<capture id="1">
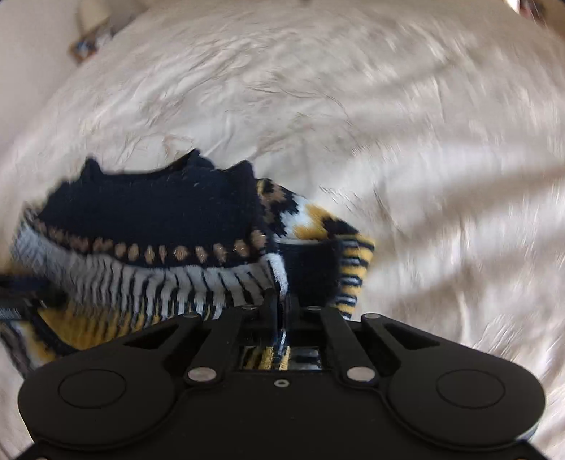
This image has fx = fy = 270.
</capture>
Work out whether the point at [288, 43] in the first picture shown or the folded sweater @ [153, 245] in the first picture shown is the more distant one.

the point at [288, 43] in the first picture shown

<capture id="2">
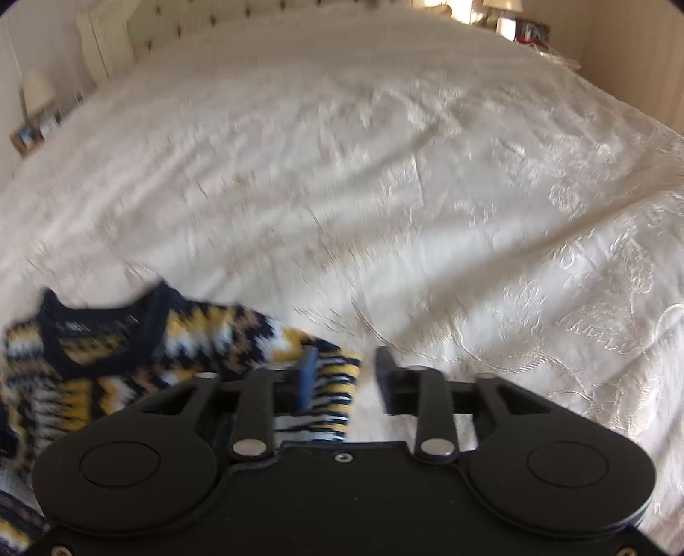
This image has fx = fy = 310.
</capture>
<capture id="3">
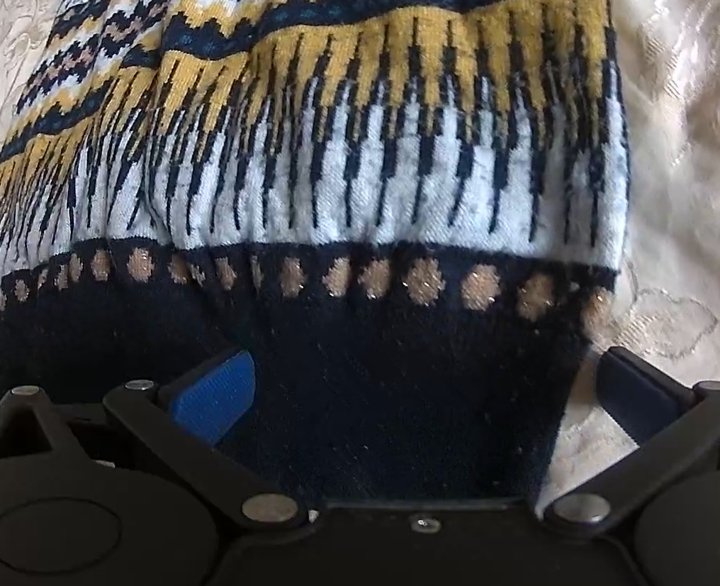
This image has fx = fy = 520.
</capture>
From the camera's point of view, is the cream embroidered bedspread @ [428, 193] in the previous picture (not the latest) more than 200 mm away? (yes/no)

yes

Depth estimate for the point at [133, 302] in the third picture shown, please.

~195 mm

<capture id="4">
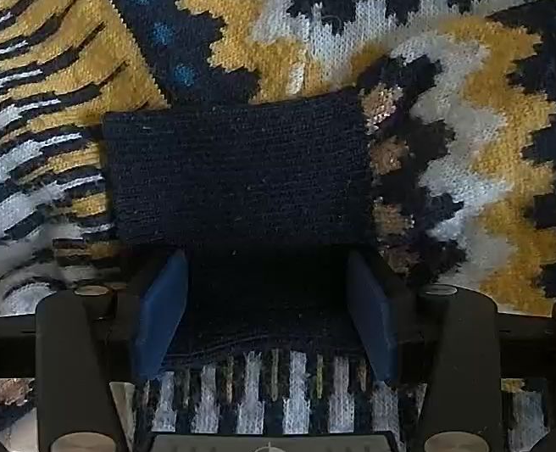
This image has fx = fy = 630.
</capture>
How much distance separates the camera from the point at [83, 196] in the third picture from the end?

~376 mm

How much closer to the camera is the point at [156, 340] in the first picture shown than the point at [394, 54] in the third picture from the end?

537 mm

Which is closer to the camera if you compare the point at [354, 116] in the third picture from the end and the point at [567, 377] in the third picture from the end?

the point at [567, 377] in the third picture from the end

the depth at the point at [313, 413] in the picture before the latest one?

~165 mm

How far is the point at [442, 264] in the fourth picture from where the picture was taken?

~132 mm

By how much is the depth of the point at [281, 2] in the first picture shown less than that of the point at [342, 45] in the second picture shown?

147 mm

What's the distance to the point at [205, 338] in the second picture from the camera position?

~209 mm

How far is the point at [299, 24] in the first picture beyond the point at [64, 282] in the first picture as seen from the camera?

~203 mm

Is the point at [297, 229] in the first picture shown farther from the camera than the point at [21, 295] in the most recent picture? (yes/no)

yes

